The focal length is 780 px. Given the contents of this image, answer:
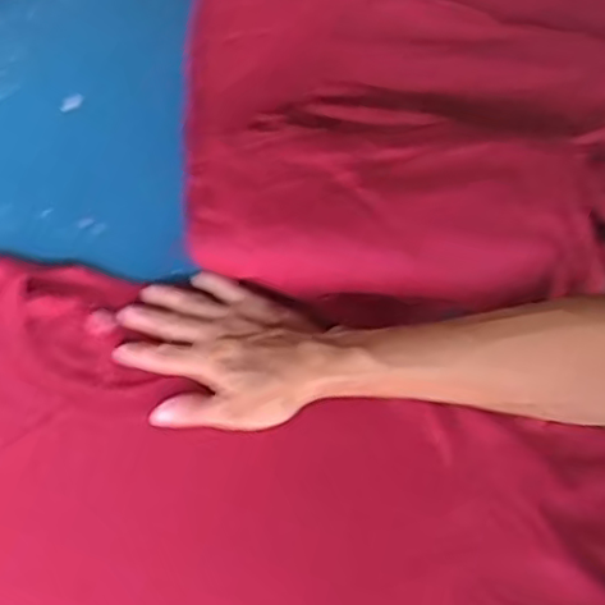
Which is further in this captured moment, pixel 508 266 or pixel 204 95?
pixel 204 95

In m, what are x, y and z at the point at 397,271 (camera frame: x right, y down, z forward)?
(0.070, -0.023, 0.576)

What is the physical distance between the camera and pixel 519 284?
0.56m

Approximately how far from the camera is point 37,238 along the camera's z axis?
0.66m

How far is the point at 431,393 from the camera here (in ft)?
1.75

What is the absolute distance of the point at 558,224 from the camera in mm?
548

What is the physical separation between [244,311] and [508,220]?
0.21 meters

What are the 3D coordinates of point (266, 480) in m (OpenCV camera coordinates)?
(-0.025, 0.123, 0.554)

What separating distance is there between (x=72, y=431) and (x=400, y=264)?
0.893 feet

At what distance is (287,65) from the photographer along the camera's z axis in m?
0.68

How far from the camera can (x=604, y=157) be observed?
646 mm

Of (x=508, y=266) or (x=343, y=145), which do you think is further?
(x=343, y=145)

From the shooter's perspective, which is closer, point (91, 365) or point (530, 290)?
point (530, 290)

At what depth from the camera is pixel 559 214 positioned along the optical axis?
54.8 cm

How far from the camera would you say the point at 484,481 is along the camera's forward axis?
555 millimetres

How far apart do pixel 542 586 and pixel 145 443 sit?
11.34 inches

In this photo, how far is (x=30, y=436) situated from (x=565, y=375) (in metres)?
0.38

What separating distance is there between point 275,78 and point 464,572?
1.379 feet

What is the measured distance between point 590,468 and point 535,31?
395 mm

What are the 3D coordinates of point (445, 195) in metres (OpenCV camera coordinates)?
(0.104, -0.078, 0.564)

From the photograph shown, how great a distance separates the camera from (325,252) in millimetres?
582
